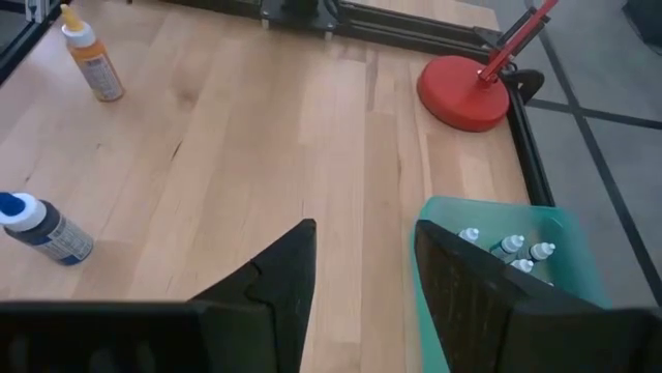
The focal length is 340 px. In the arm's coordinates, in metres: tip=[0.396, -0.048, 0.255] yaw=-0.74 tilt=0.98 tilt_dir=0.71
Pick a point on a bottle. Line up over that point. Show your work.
Bottle: at (33, 221)
Going straight down, the gripper lands at: (290, 359)
Gap right in the picture ~ -0.217 m
Gap up in the picture ~ 0.080 m
Picture right, in the arm's axes = (cos(yaw), sin(yaw)) = (cos(-0.74), sin(-0.74)) = (0.738, -0.674)
Picture up, in the arm's axes = (-sin(yaw), cos(yaw)) = (0.674, 0.738)
Move = gap right * picture right + gap up * picture up = -0.217 * (0.738, -0.674) + 0.080 * (0.674, 0.738) = (-0.106, 0.205) m
Goal = tip + move = (0.396, -0.048) + (-0.106, 0.205) = (0.290, 0.157) m
Distance to move = sqrt((-0.106)**2 + 0.205**2) = 0.231 m
Lined up to begin with (within 0.02 m)? 0.231 >= 0.02, so no
